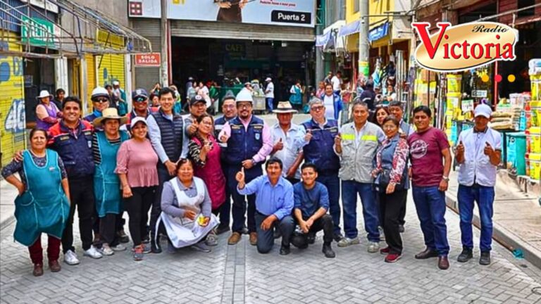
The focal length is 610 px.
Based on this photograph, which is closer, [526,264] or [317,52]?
[526,264]

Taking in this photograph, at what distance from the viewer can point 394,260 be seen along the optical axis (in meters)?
6.45

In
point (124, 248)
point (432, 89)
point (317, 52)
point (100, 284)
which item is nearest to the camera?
point (100, 284)

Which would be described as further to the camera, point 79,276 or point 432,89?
point 432,89

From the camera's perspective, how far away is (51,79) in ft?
52.7

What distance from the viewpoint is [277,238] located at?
23.7 feet

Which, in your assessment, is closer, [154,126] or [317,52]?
[154,126]

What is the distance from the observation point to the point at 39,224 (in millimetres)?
5859

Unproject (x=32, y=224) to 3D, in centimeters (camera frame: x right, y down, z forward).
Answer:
(-230, 70, 586)

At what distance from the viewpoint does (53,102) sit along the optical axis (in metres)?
12.8

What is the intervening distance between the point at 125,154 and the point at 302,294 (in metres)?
2.38

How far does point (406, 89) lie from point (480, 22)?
6449 millimetres

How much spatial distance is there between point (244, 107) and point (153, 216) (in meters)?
1.62

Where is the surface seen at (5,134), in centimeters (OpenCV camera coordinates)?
(-517, -34, 1191)

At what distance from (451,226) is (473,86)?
577 centimetres

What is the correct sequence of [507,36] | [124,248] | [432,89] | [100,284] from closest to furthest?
[100,284]
[124,248]
[507,36]
[432,89]

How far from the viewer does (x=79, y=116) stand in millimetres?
6426

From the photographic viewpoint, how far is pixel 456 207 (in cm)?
891

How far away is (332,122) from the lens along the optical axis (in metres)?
7.12

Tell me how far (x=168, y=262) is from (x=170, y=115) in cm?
165

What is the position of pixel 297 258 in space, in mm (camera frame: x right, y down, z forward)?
(294, 1157, 6602)

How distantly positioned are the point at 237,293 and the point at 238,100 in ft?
8.19

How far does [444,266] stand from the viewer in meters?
6.19
